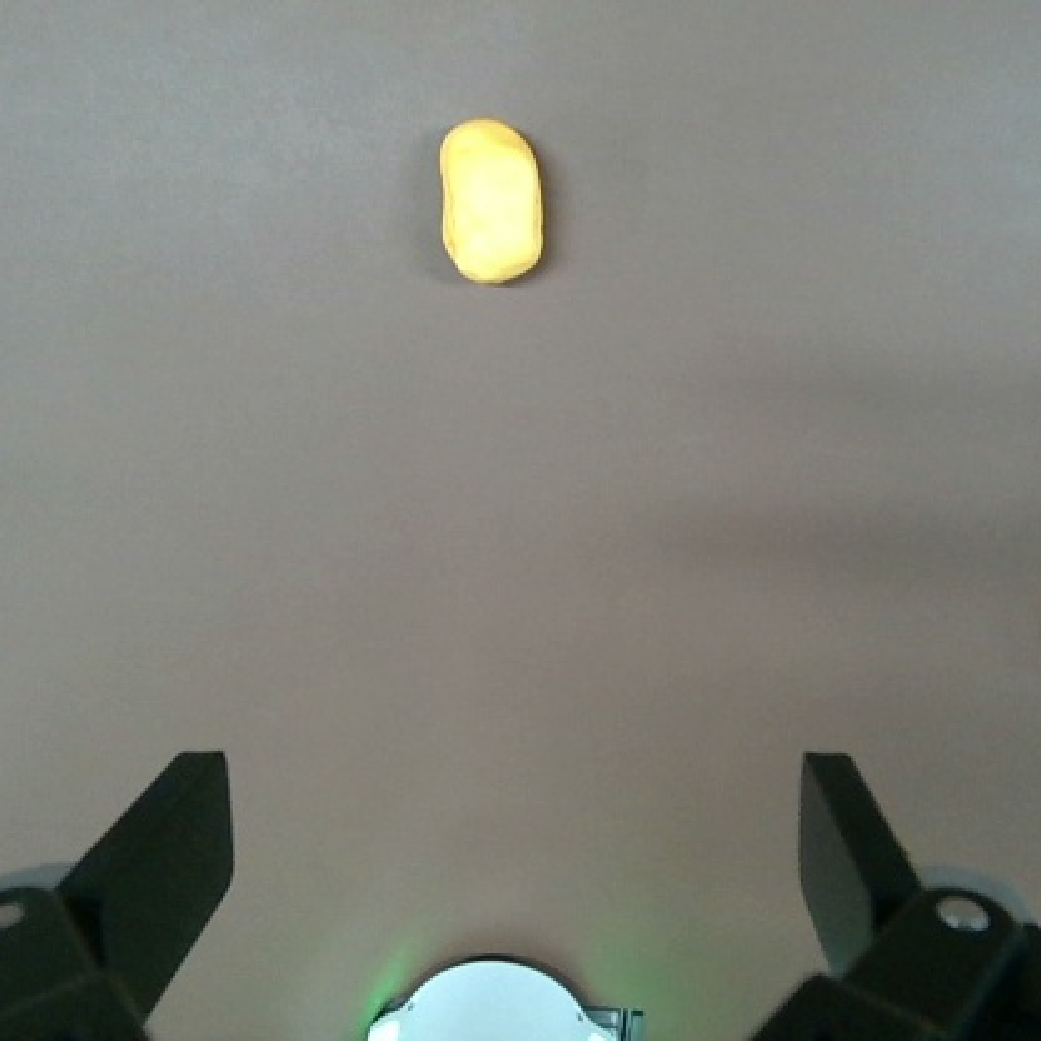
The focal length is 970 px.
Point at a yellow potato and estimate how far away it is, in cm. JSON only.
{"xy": [489, 166], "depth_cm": 54.1}
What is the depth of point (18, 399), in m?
0.625
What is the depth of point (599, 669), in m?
0.654
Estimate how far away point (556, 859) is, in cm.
68.5
